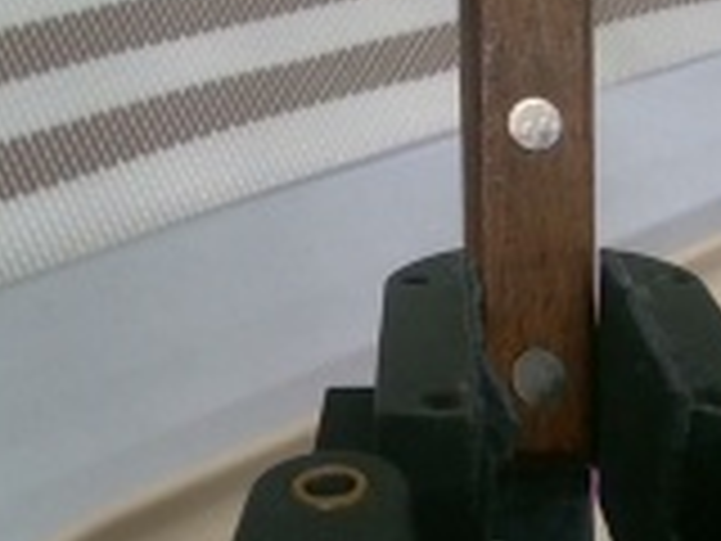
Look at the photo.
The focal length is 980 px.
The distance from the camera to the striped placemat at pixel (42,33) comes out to 8 inches.
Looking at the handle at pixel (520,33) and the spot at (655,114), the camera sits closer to the handle at pixel (520,33).
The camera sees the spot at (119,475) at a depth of 6 inches.
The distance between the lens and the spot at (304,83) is 8 inches.
